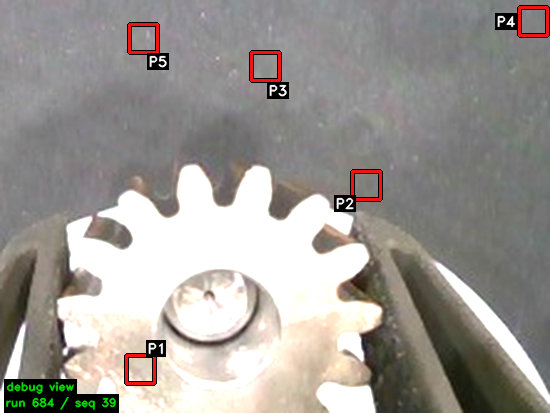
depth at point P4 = 165 millimetres
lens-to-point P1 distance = 101 millimetres
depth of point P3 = 157 millimetres
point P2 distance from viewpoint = 160 millimetres
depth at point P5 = 153 millimetres
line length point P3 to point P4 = 51 millimetres
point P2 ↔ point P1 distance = 73 millimetres
